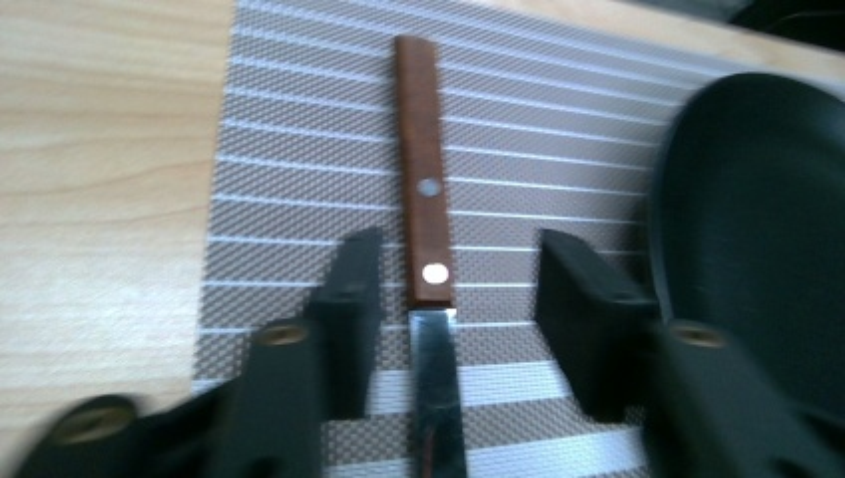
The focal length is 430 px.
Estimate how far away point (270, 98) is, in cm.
14.4
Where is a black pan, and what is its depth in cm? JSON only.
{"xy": [758, 228], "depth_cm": 18.3}
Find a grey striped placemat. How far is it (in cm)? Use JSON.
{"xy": [299, 148], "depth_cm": 14.0}
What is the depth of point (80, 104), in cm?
12.5
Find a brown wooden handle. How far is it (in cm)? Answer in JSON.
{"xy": [423, 180], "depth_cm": 13.8}
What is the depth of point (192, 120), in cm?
13.3
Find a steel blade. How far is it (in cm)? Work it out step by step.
Position in the image: (437, 389)
Endpoints: (414, 394), (458, 391)
Size in the image = √((458 - 414)² + (394 - 391)²) = 44 px
Actual size ≈ 1.2 cm
Distance = focal length × actual size / size in the image = 430 × 1.2 / 44 = 11.7 cm
